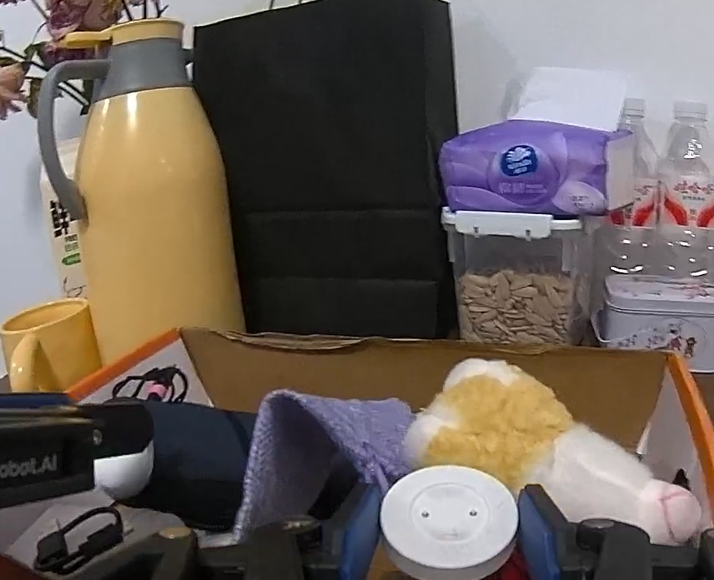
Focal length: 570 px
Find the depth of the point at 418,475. Approximately 13.4cm.
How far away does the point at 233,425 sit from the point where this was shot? Approximately 27.1cm.
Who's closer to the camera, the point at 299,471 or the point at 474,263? The point at 299,471.
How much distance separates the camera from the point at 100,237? Approximately 42.8cm.
